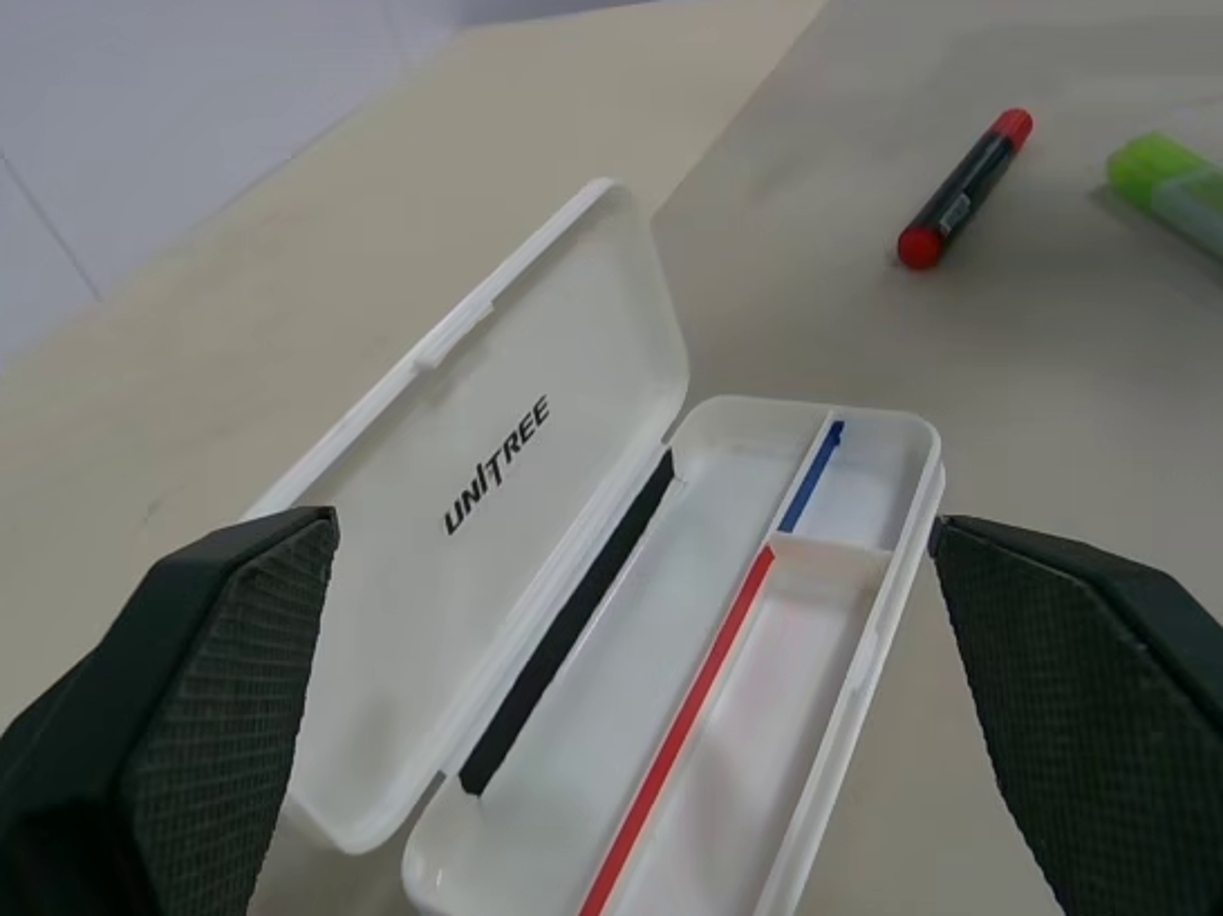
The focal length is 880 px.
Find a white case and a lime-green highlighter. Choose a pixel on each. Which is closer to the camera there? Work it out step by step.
White case: pixel (740, 632), depth ≈ 23.8 cm
Lime-green highlighter: pixel (1163, 178), depth ≈ 33.9 cm
Depths: 23.8 < 33.9
Closer: white case
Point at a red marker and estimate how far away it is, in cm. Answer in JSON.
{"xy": [984, 166], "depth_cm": 37.3}
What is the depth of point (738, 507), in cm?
27.8
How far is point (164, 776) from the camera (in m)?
0.06
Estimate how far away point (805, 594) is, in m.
0.24
